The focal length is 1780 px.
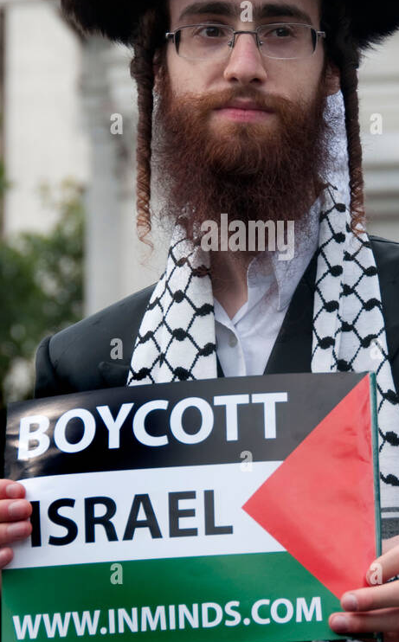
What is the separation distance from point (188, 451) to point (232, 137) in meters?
0.54

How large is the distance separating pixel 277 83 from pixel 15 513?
0.78 meters

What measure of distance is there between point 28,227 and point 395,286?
30164mm

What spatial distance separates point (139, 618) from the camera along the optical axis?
252 centimetres

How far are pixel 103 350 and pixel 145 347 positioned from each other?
133 mm

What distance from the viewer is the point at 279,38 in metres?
2.80

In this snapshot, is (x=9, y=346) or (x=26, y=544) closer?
(x=26, y=544)

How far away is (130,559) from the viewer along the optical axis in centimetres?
255

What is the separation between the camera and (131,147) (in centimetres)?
1800

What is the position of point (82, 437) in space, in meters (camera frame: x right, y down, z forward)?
(-0.17, 0.17, 2.62)

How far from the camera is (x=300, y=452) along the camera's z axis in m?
2.49

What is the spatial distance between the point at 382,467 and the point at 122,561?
411 millimetres

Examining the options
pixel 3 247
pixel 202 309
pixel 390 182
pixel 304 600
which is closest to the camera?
pixel 304 600

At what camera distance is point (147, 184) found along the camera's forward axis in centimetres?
312

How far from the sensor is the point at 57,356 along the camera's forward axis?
3.05 meters

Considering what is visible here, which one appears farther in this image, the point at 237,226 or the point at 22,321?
the point at 22,321

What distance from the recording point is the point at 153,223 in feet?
10.6

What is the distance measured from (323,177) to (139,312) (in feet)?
1.31

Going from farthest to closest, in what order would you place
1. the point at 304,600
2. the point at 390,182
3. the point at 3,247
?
1. the point at 3,247
2. the point at 390,182
3. the point at 304,600

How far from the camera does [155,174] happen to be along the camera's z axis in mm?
3086

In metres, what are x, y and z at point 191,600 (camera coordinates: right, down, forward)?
(-0.01, 0.39, 2.50)

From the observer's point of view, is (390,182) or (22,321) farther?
(22,321)

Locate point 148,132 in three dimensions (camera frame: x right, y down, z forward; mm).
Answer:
(-89, -327, 3082)
